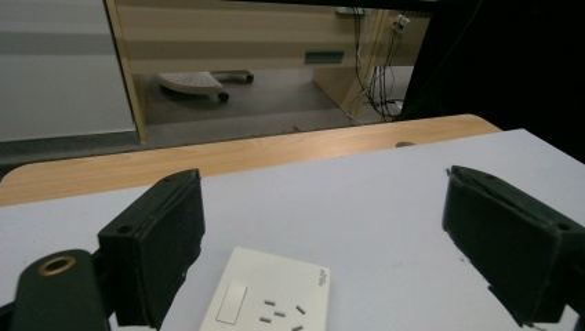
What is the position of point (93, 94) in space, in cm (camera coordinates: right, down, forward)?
(-80.4, -28.7, 119.5)

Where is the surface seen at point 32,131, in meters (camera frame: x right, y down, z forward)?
(-1.058, -0.138, 1.206)

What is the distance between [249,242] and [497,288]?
240mm

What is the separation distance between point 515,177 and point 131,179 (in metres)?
0.524

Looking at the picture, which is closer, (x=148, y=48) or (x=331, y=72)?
(x=148, y=48)

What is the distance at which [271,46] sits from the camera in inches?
53.16

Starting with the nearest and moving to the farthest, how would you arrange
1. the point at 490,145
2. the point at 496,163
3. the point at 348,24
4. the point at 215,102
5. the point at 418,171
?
the point at 418,171 < the point at 496,163 < the point at 490,145 < the point at 348,24 < the point at 215,102

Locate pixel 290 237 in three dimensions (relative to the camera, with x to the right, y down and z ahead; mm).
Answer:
(-3, 73, 302)

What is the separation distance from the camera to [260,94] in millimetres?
1930

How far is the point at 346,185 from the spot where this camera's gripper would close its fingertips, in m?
0.268

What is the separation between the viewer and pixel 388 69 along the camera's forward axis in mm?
1669

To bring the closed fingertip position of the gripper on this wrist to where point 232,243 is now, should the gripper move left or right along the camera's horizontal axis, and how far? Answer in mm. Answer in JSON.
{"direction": "left", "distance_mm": 68}

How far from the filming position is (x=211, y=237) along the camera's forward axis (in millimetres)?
291

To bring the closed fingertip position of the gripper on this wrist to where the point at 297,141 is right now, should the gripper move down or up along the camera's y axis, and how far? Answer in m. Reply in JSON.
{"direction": "up", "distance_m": 0.046}

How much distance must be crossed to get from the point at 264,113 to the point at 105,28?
86.6cm

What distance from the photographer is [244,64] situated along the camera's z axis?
1361 mm

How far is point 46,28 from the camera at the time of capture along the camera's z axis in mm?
1020

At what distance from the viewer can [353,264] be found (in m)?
0.286

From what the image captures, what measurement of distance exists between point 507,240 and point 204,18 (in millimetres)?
1337

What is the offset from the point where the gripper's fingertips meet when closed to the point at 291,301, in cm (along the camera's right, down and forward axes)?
(-1.0, 9.5, 11.1)

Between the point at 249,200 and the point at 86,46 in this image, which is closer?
the point at 249,200

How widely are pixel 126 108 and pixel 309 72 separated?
143.6 cm

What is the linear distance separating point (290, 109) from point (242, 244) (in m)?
1.592

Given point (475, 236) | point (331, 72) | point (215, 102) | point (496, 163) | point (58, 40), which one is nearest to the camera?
point (475, 236)

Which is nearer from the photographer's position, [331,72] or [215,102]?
[215,102]

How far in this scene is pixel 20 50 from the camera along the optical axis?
3.383 ft

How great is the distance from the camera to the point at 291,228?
31.1cm
